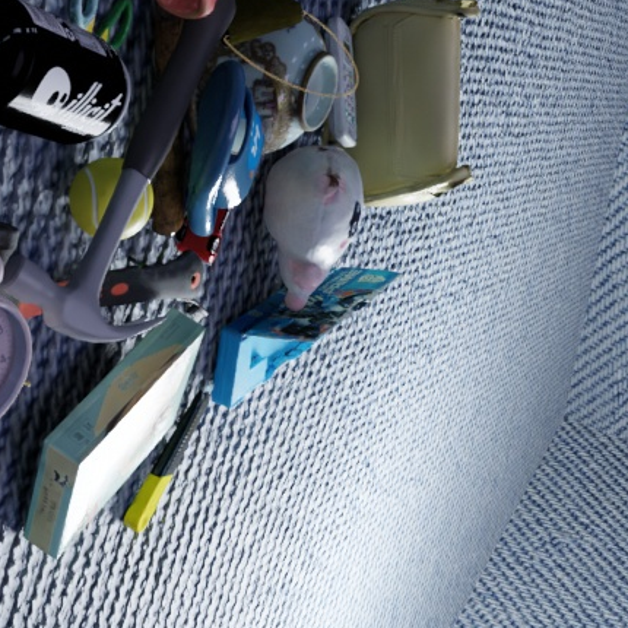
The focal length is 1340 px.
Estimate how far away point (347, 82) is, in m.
1.387
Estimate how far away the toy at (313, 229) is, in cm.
139.1
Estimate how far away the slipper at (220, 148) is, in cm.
112.8
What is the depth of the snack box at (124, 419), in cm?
116.2
